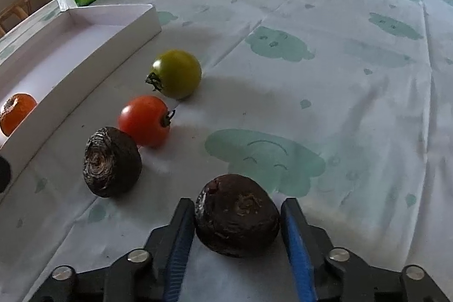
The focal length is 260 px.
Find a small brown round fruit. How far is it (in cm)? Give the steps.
Pixel: (237, 217)
Endpoints: (195, 215), (279, 215)
Apparent span = 279 - 195 = 84 px
Real span ≈ 3.5 cm
Depth = focal length · real span / apparent span = 260 · 3.5 / 84 = 10.8 cm
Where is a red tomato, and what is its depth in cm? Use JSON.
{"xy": [144, 119], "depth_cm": 14.4}
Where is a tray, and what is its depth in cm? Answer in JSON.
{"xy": [76, 51], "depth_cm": 26.2}
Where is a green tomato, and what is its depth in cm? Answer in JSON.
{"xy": [175, 71], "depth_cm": 16.5}
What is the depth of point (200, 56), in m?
0.22
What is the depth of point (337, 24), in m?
0.23
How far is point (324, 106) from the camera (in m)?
0.17
